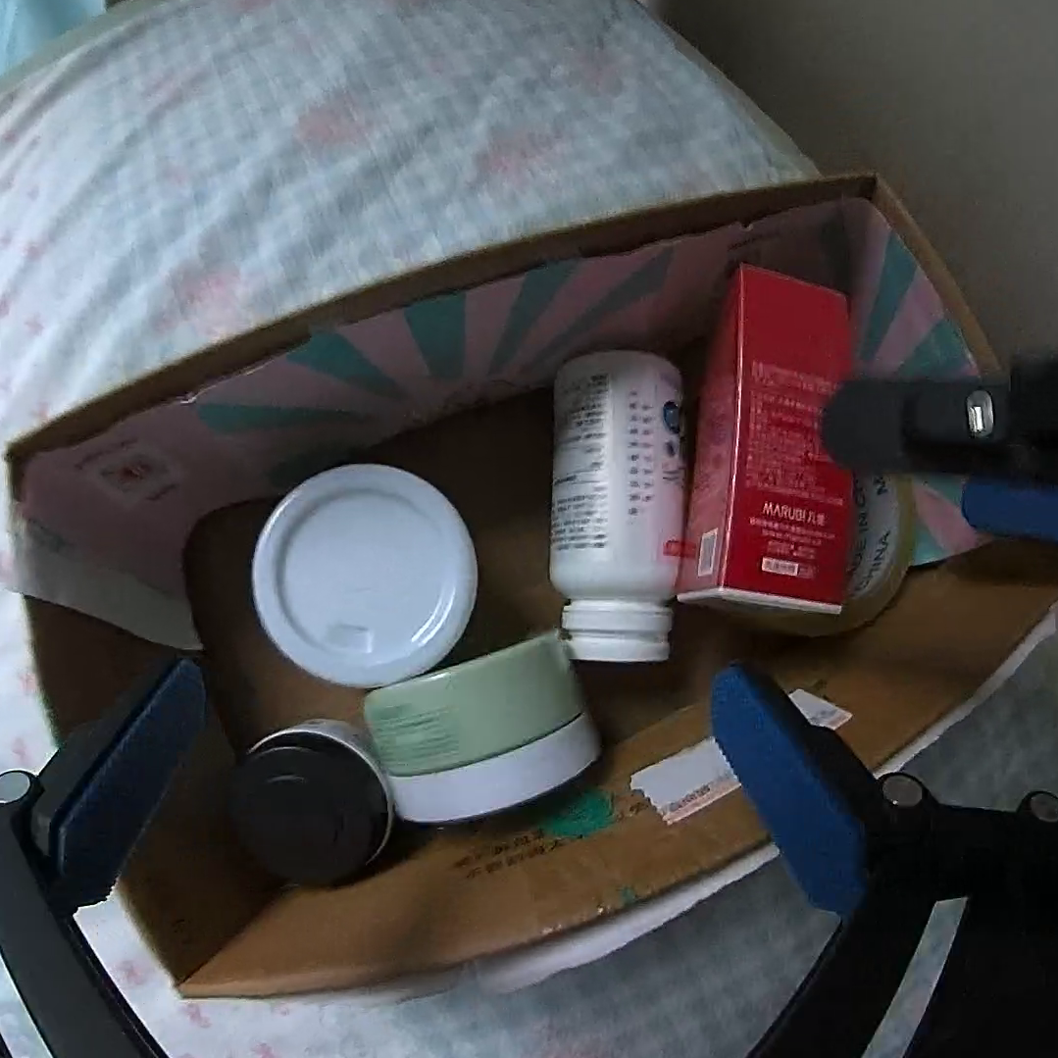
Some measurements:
> Were the wrist camera rolled upside down about its lens axis, would the white lid show up to the right or left of the black jar?
left
> If a wiper moved leftward across the whole photo, which would it pass later, the white lid or the black jar?
the black jar
> Turn the image a quarter turn anticlockwise: which of the white bottle @ (615, 497) or the white lid is then nearer the right-hand edge?
the white lid
